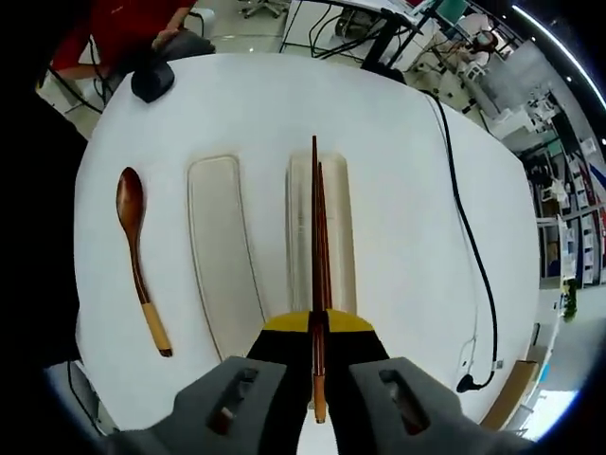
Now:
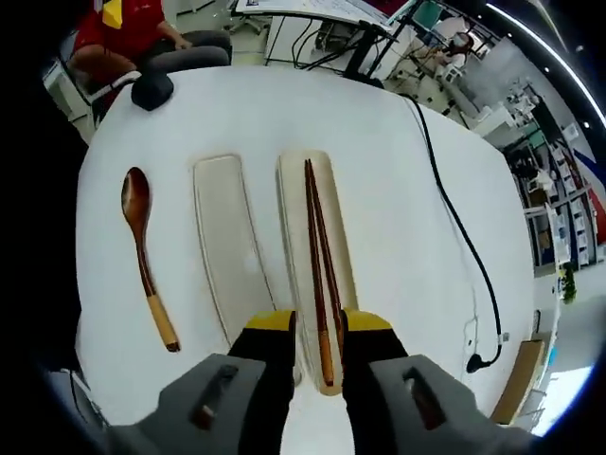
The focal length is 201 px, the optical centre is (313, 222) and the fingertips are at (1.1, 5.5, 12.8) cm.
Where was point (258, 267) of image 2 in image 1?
[249, 275]
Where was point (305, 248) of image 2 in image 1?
[307, 255]
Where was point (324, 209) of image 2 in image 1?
[332, 214]
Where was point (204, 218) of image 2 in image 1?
[197, 223]
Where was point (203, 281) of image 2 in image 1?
[194, 288]
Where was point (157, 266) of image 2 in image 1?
[151, 272]
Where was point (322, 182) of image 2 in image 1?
[334, 186]
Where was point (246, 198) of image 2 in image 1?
[242, 204]
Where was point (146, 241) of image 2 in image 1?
[140, 245]
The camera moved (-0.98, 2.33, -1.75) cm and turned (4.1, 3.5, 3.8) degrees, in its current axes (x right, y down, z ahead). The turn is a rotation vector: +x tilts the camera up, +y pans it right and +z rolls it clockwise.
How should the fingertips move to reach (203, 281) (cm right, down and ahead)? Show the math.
In image 1: (194, 288)
Lens distortion: too large to triangulate
Estimated depth ≈ 15.2 cm
Right of the camera ≈ -9.7 cm
Down from the camera ≈ 5.2 cm
From the fingertips = (right, down, depth) - fingertips = (-9.7, 5.2, 15.2) - (1.1, 5.5, 12.8) = (-10.8, -0.3, 2.4) cm
Would closing now pinch that exact spot? no
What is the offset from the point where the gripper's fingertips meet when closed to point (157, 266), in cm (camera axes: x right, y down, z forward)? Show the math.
In image 1: (151, 272)
Lens distortion: too large to triangulate
Estimated depth ≈ 14.1 cm
Right of the camera ≈ -14.4 cm
Down from the camera ≈ 4.1 cm
From the fingertips = (right, down, depth) - fingertips = (-14.4, 4.1, 14.1) - (1.1, 5.5, 12.8) = (-15.5, -1.4, 1.3) cm
Would closing now pinch that exact spot? no
